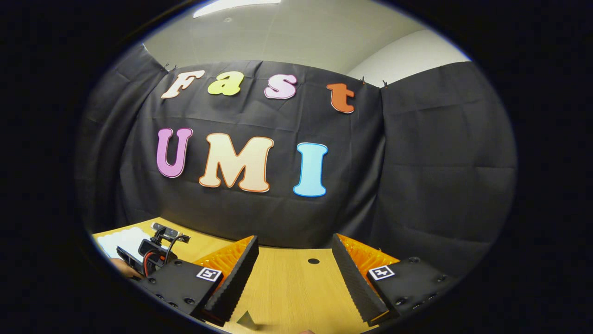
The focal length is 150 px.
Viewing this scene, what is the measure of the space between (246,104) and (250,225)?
74.6 cm

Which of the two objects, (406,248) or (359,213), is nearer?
(406,248)

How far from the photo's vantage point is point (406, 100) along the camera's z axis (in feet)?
2.252

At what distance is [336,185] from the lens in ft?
2.540

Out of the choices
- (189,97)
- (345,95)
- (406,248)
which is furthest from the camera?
(345,95)

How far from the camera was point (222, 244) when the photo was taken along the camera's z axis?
60.6cm

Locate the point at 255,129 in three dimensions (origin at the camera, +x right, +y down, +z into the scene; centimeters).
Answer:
(-21.3, -24.5, 71.9)

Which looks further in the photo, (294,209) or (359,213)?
(359,213)

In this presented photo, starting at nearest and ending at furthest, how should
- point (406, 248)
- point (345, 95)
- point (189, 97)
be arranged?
point (406, 248) < point (189, 97) < point (345, 95)

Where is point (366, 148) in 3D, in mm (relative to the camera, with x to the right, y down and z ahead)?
(438, -157, 837)

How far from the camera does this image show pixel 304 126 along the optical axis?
2.565 feet

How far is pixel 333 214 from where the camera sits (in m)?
0.773

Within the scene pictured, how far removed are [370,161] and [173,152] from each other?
1191 mm

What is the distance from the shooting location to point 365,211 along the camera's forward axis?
843 mm

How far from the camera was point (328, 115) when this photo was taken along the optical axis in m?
0.819

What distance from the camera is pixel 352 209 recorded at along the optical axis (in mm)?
814

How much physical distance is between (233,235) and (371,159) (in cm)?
96.6

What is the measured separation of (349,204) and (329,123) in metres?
0.553

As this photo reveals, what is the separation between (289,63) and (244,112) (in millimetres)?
586

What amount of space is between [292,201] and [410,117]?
0.932 metres

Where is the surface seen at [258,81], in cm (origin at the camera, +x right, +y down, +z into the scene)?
(-23.7, -64.0, 75.9)

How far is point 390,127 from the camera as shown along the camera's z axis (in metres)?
0.838

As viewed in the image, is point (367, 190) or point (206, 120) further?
point (367, 190)
